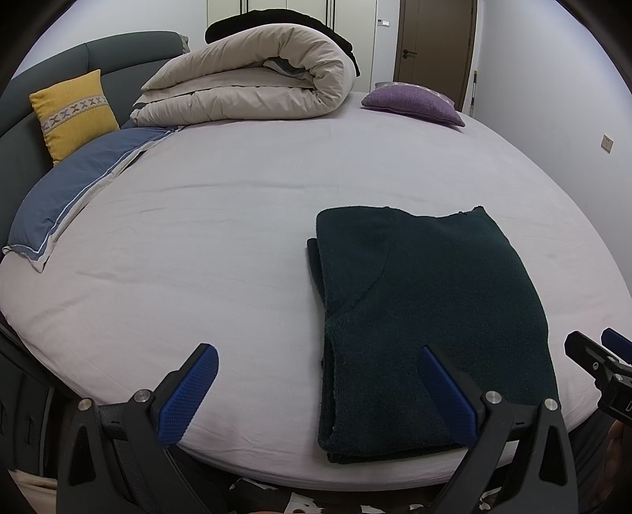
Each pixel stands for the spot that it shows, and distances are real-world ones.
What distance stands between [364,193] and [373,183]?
1.67 inches

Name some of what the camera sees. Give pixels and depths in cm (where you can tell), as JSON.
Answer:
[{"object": "rolled beige duvet", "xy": [253, 87], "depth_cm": 61.5}, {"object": "yellow cushion", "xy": [73, 113]}, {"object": "bed", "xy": [198, 245], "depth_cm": 28.8}, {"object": "dark green knitted garment", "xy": [427, 316], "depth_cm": 18.7}, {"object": "purple cushion", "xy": [411, 104], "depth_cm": 72.9}]

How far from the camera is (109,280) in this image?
0.813 feet

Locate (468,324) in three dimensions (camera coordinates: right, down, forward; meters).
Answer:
(0.131, 0.043, 0.178)

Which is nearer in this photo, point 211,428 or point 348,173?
point 211,428

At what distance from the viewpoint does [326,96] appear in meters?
0.588

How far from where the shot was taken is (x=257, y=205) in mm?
341

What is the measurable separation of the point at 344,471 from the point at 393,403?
6.8 centimetres

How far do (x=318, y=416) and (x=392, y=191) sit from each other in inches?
13.59

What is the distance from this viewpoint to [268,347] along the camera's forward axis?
0.669 ft

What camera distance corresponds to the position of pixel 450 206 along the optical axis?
0.353 m

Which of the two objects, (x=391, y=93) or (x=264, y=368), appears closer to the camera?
(x=264, y=368)

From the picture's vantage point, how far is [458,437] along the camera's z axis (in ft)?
0.204

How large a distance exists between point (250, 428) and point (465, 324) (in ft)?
0.650

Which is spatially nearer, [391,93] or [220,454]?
[220,454]

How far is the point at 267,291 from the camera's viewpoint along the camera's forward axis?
0.794 ft

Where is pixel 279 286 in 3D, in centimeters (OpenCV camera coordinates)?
(-3.8, 1.2, 24.7)

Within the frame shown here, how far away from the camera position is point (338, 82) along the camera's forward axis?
1.813ft
